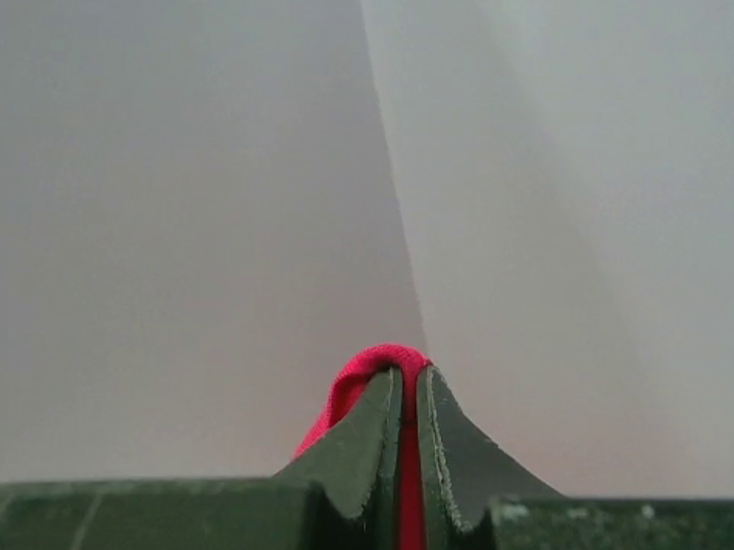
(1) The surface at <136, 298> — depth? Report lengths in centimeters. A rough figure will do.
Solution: 76 centimeters
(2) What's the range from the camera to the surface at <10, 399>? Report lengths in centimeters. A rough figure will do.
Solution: 75 centimeters
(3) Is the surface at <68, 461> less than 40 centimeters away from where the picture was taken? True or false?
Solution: false
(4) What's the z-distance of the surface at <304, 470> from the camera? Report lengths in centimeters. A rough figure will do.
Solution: 8 centimeters
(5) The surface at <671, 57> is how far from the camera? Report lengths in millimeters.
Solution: 317 millimeters
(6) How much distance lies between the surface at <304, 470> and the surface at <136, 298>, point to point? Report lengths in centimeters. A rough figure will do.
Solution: 73 centimeters
